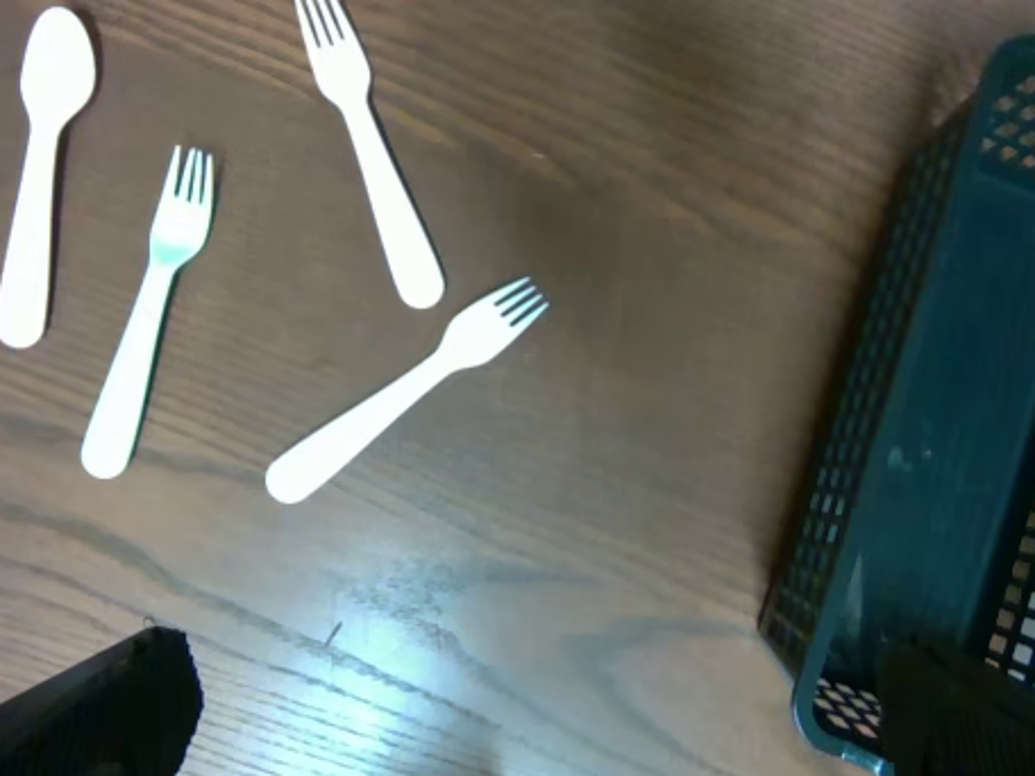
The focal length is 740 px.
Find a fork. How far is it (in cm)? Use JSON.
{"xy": [184, 212], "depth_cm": 35.3}
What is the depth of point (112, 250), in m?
0.354
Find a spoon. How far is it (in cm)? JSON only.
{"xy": [57, 71], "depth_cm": 35.1}
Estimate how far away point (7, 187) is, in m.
0.353
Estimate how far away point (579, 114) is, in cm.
36.7
